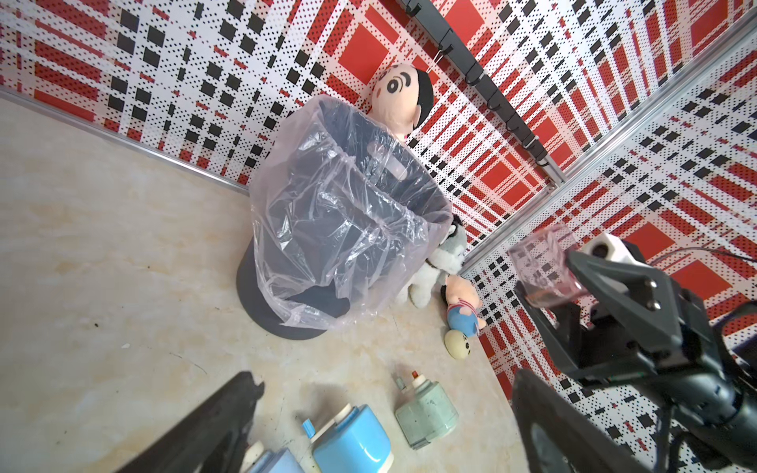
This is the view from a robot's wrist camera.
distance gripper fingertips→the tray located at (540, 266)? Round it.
about 0.20 m
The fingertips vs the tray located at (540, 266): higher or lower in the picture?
lower
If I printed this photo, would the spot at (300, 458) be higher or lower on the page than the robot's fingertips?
lower
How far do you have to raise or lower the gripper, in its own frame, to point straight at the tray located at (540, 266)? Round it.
down by 0.04 m
